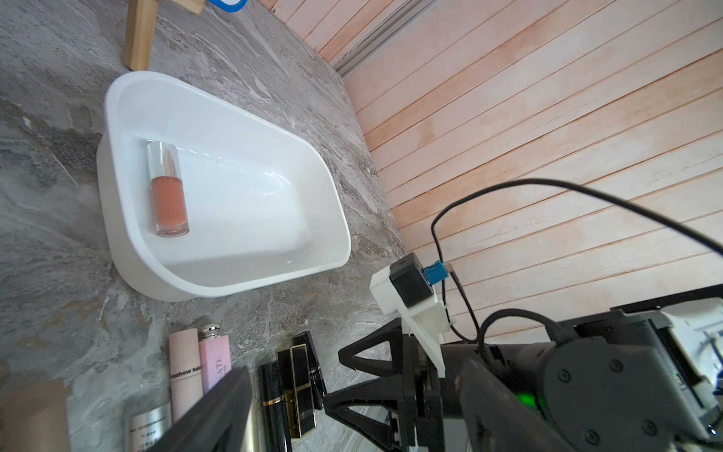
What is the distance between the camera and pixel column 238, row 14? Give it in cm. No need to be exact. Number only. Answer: 42
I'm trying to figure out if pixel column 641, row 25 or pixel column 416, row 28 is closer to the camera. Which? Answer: pixel column 641, row 25
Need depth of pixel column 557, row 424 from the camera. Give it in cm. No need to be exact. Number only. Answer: 14
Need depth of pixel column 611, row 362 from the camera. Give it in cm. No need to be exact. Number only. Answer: 15
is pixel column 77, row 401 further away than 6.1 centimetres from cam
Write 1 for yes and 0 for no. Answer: 1
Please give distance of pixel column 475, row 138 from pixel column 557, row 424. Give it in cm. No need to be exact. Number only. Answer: 65
